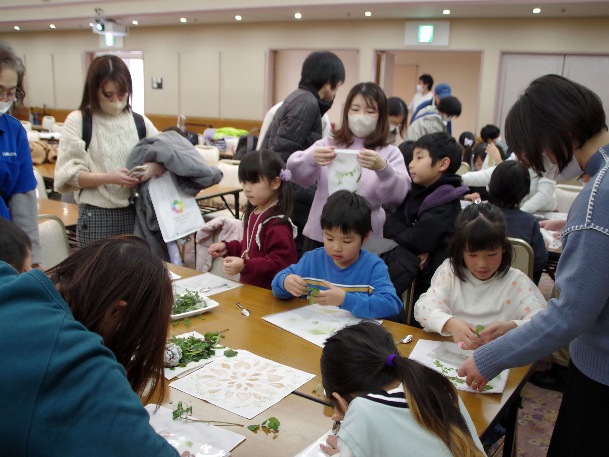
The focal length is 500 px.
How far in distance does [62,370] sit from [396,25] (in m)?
9.30

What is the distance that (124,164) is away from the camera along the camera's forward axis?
2.56m

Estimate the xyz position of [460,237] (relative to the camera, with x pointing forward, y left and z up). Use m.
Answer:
(1.86, -0.58, -0.03)

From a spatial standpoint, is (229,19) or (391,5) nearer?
(391,5)

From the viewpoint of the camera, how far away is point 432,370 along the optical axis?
1.03 meters

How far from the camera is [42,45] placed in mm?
12754

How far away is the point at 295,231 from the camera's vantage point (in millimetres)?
2447

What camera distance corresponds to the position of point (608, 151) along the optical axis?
1176 mm

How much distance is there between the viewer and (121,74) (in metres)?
2.39

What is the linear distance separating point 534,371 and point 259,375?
2208mm

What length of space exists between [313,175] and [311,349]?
1.16 metres

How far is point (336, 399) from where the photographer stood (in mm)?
1125

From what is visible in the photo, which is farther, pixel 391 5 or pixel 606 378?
pixel 391 5

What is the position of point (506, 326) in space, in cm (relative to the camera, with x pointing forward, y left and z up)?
(150, -60, -29)

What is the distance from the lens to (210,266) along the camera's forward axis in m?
2.69

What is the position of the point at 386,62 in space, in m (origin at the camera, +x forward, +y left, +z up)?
(9.60, -1.57, 3.18)

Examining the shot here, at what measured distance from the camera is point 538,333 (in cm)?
121

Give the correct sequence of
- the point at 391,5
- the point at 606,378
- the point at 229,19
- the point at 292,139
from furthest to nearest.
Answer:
the point at 229,19
the point at 391,5
the point at 292,139
the point at 606,378

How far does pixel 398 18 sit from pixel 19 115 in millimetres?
10755

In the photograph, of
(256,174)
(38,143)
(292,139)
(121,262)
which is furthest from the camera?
(38,143)

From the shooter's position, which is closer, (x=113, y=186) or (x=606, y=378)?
(x=606, y=378)

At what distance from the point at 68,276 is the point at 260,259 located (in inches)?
53.9

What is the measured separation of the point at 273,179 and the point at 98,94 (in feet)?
3.14
